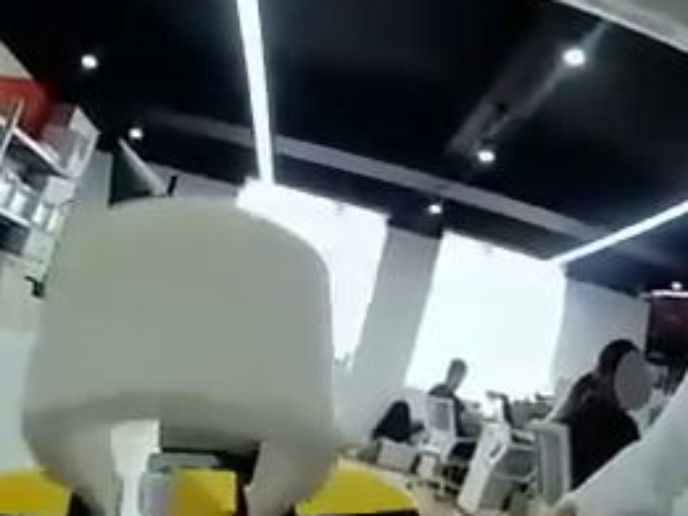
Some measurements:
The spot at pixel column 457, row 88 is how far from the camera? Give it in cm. 377.2
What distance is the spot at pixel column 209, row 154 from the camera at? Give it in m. 5.662
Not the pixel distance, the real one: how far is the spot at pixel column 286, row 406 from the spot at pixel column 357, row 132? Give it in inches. 195.3
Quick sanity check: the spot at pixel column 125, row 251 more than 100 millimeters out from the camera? no
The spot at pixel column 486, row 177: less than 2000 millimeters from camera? no
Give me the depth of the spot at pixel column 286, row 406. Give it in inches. 2.7
